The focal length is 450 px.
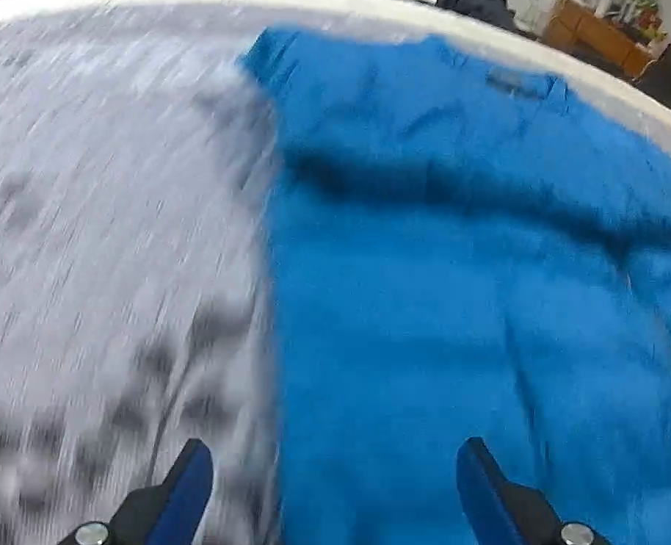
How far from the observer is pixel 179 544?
80 millimetres

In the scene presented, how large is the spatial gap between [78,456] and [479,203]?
22.1cm

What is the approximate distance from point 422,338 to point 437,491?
6.1 centimetres

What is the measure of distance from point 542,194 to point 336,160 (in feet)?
0.395

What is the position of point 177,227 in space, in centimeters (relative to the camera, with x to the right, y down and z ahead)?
(-7.6, -2.3, 21.0)

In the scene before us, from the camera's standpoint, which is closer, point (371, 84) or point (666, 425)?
point (666, 425)

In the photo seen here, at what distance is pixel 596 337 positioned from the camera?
192 millimetres

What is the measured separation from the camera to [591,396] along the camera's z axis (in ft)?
0.547

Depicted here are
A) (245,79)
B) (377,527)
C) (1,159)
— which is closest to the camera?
(377,527)

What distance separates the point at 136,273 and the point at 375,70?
18.6cm

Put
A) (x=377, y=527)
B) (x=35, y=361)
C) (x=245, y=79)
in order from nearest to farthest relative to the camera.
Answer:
(x=377, y=527), (x=35, y=361), (x=245, y=79)

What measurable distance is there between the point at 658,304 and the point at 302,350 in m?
0.229

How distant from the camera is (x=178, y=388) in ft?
0.515

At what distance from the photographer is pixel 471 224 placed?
22.9 cm

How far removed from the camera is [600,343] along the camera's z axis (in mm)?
189

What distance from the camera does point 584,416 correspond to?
16.0 cm

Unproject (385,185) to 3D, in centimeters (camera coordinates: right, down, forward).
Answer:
(2.5, -4.4, 22.1)

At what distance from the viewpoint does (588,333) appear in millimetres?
193

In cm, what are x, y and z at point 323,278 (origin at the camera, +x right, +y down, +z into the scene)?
(-0.5, 0.3, 18.6)

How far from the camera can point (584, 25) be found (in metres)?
2.161

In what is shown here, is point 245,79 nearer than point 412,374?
No

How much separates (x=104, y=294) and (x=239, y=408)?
0.079 metres

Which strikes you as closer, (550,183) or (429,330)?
(429,330)
